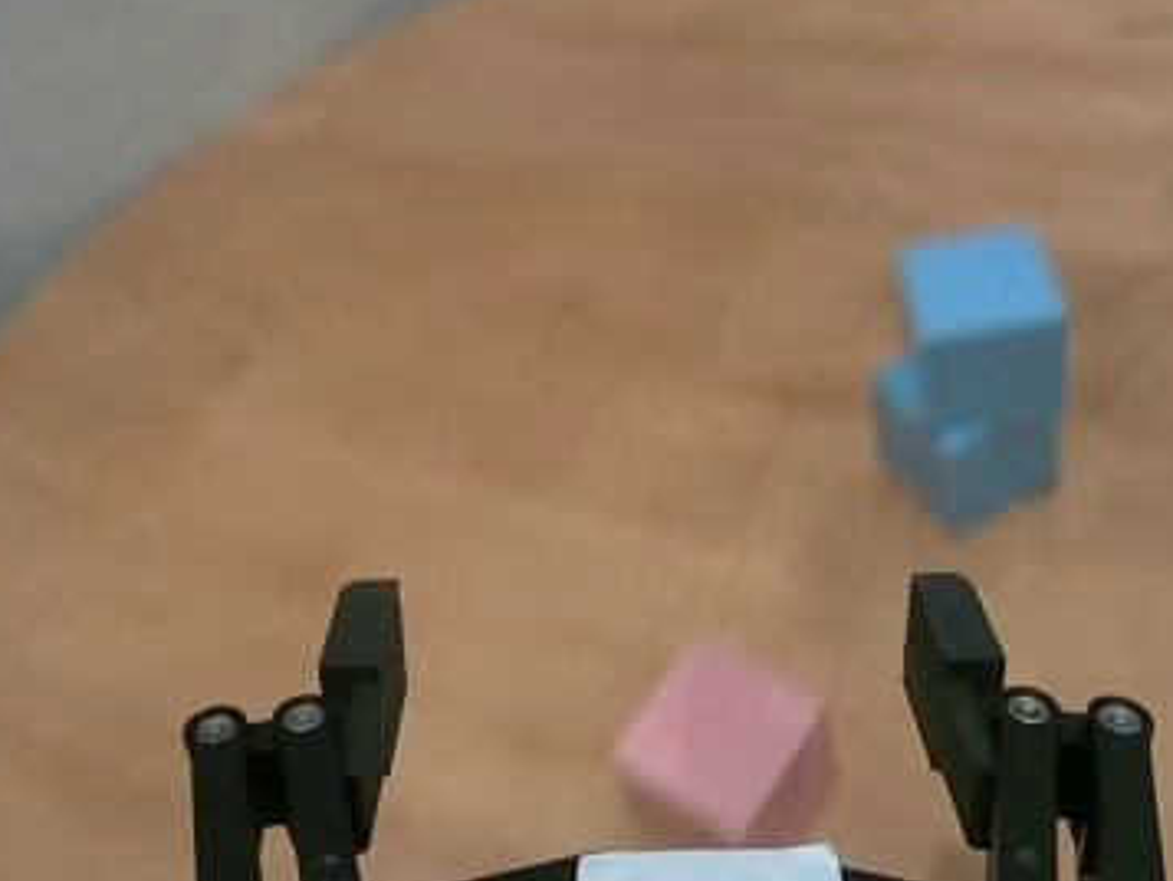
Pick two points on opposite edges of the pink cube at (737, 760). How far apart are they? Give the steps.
Real span ≈ 3.9 cm
Edges: (642, 705), (818, 807)
Span in the image = √((818 − 642)² + (807 − 705)²) = 203 px
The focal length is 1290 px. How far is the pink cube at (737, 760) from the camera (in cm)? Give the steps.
Depth = focal length × real span ÷ span in the image = 1290 × 3.9 ÷ 203 = 24.8 cm
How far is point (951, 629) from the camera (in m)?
0.153
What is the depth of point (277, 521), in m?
0.348
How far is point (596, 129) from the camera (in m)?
0.456
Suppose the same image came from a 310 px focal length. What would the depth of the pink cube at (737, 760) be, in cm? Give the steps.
Depth = focal length × real span ÷ span in the image = 310 × 3.9 ÷ 203 = 6.0 cm
